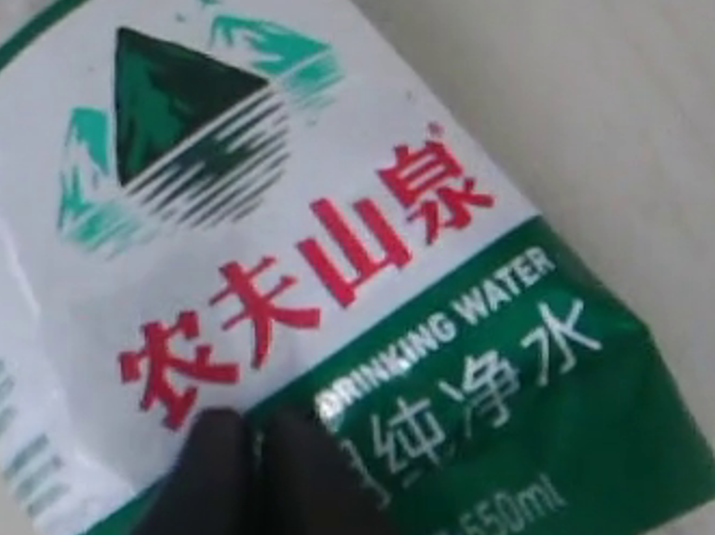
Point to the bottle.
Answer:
[234,206]

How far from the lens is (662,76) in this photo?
0.445ft

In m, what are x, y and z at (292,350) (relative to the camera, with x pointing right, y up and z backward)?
(-0.007, -0.009, -0.115)

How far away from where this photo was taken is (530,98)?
0.462ft

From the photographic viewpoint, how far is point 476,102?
143mm

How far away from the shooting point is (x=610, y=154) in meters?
0.138

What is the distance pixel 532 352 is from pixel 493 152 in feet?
0.131

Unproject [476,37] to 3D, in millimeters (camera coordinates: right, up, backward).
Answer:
(16, 31, -143)

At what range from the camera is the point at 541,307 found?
0.366ft

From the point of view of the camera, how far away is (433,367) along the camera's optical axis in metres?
0.111

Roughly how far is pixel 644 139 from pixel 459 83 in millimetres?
25

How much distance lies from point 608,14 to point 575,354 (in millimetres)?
50

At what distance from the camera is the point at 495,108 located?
5.60 inches

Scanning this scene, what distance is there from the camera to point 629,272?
138mm
